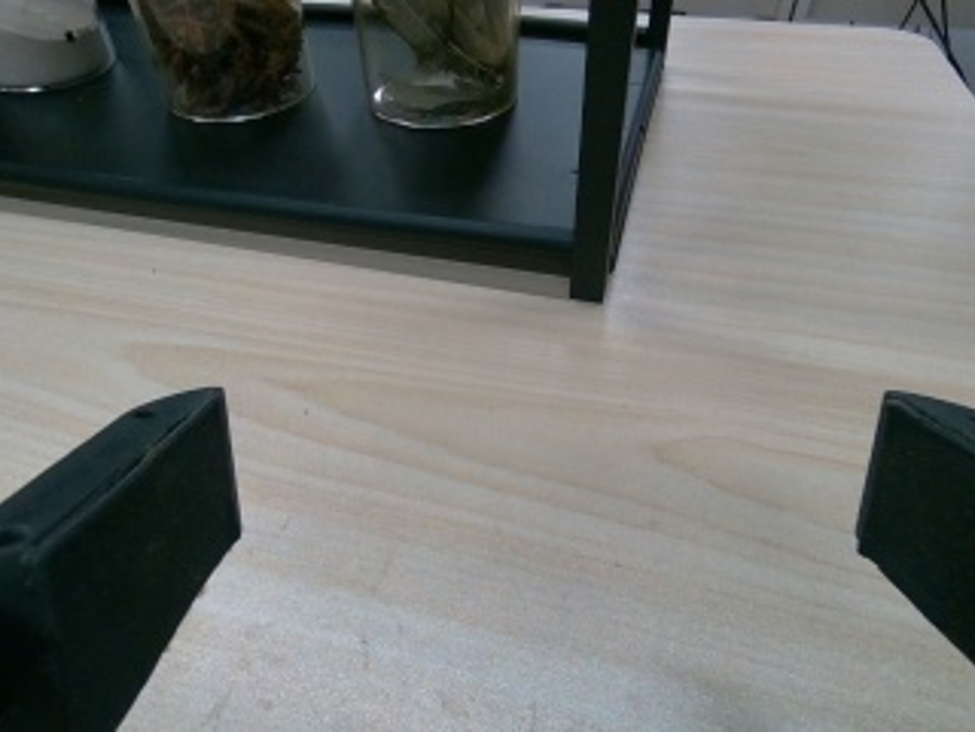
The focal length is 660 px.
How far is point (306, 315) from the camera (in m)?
0.196
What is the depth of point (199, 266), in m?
0.216
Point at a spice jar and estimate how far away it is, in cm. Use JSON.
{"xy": [230, 56], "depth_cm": 25.8}
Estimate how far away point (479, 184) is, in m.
0.232
